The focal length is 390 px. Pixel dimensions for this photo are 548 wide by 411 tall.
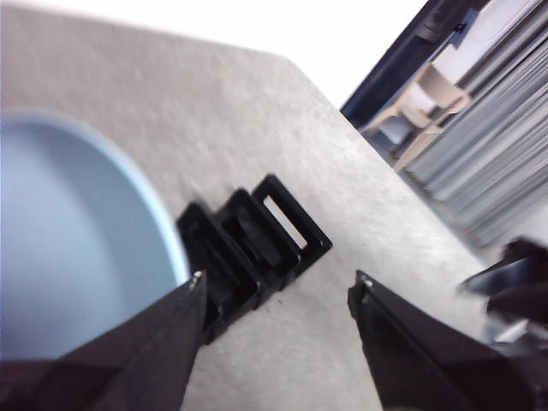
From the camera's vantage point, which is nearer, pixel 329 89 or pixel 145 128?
pixel 145 128

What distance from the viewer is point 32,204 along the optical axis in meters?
0.226

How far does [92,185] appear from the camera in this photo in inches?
8.36

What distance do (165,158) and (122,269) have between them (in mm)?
330

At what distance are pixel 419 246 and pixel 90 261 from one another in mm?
687

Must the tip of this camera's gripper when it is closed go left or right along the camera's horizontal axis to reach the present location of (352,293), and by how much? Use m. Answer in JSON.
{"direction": "right", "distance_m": 0.025}

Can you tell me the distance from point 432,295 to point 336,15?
0.832 m

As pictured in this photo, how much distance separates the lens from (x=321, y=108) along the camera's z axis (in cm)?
97.8

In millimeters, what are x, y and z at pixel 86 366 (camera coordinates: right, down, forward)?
(-35, 29, 70)

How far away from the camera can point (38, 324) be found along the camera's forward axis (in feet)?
0.765

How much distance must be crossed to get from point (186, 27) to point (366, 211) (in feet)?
1.682

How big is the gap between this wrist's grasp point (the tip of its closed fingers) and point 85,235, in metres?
0.140

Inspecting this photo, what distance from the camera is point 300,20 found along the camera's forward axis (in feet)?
3.344

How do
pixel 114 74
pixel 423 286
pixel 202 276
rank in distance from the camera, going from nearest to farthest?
pixel 202 276 → pixel 114 74 → pixel 423 286

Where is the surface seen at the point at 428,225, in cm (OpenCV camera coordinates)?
(33.5, 4.5, 88.3)

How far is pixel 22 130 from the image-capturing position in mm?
211

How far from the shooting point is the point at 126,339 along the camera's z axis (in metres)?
0.087

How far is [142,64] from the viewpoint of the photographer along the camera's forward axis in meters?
0.638

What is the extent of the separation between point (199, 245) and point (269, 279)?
0.090 m

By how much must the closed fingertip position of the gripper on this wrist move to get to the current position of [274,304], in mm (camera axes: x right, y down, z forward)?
(-7, 89, 325)

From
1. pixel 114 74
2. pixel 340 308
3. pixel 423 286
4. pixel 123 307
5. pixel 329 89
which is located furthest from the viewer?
pixel 329 89

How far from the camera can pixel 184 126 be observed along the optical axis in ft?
1.942

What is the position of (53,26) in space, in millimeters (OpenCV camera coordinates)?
(-331, -261, 568)

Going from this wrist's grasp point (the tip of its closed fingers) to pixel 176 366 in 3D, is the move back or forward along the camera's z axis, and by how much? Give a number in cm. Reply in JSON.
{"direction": "back", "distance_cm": 3.1}

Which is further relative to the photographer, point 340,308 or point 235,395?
point 340,308

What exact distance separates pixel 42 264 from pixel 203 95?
509mm

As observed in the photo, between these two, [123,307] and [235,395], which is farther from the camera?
[235,395]
